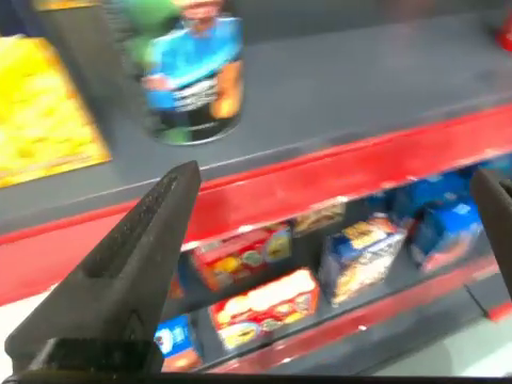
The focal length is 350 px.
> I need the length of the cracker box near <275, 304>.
14.4 cm.
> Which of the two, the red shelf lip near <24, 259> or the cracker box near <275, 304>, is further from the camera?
The cracker box.
